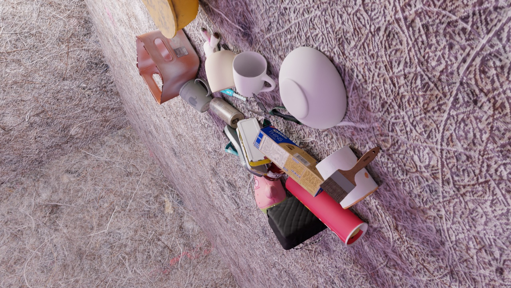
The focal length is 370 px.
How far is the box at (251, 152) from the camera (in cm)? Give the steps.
Edges: (245, 118), (262, 175)
Physical span across the view ≈ 16.3 cm
Span in pixels = √((262 - 245)² + (175 - 118)²) = 59 px
Distance from the camera = focal length × physical span / span in pixels = 370 × 16.3 / 59 = 102.2 cm
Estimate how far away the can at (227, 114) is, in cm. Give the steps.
Edges: (211, 100), (239, 121)
Physical span across the view ≈ 11.2 cm
Span in pixels = √((239 - 211)² + (121 - 100)²) = 35 px
Distance from the camera = focal length × physical span / span in pixels = 370 × 11.2 / 35 = 118.4 cm
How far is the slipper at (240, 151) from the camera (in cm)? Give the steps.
Edges: (225, 126), (261, 176)
Physical span across the view ≈ 18.2 cm
Span in pixels = √((261 - 225)² + (176 - 126)²) = 62 px
Distance from the camera = focal length × physical span / span in pixels = 370 × 18.2 / 62 = 108.6 cm
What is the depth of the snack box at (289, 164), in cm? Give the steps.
Edges: (259, 131), (321, 183)
Physical span across the view ≈ 19.8 cm
Span in pixels = √((321 - 259)² + (183 - 131)²) = 81 px
Distance from the camera = focal length × physical span / span in pixels = 370 × 19.8 / 81 = 90.4 cm
